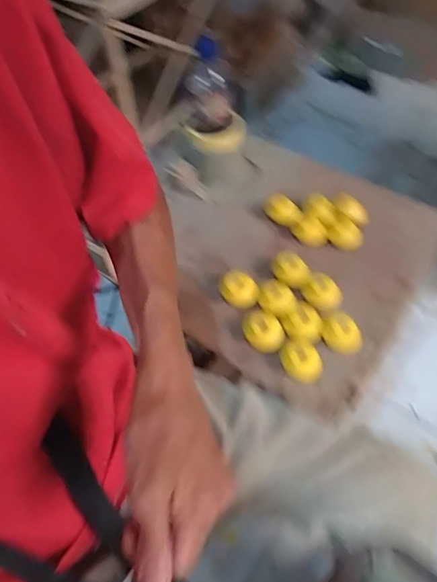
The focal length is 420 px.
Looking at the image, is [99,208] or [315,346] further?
[315,346]

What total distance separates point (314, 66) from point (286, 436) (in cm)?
202.9

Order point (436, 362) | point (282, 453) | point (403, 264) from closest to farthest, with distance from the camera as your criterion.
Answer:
point (282, 453) → point (403, 264) → point (436, 362)

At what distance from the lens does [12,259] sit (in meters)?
0.274

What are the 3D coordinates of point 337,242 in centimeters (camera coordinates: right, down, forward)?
(18.4, -7.6, 65.3)

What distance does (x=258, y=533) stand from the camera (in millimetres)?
837

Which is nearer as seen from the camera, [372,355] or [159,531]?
[159,531]

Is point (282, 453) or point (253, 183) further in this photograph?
point (253, 183)

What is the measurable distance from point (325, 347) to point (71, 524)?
1.162 ft

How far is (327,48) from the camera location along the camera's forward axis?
199.5 cm

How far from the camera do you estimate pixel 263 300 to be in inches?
23.25

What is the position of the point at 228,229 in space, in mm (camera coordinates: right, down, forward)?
(16, -104, 711)

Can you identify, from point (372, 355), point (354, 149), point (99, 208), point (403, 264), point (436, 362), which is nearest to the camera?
point (99, 208)

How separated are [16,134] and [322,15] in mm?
2530

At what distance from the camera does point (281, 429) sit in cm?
48.2

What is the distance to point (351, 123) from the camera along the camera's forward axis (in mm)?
1649

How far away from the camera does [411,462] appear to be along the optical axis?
49.8 centimetres

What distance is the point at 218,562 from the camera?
0.809 metres

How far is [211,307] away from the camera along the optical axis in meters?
0.617

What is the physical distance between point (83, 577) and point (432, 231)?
0.648 m

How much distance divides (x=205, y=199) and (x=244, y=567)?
2.274ft

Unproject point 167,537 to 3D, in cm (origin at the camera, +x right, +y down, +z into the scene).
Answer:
(-2.9, 13.9, 23.7)

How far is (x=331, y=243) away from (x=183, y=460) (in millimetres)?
487
